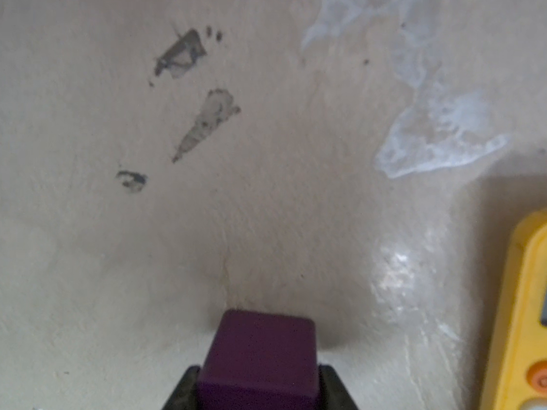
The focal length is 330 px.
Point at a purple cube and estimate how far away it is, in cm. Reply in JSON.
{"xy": [257, 378], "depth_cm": 8.0}
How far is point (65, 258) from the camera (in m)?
0.112
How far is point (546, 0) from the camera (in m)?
0.079
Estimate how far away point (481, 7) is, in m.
0.081
